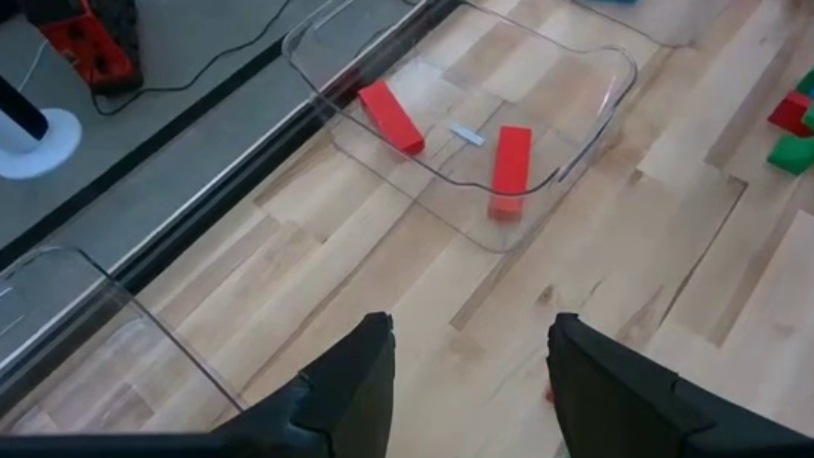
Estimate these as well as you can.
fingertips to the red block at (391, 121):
384 mm
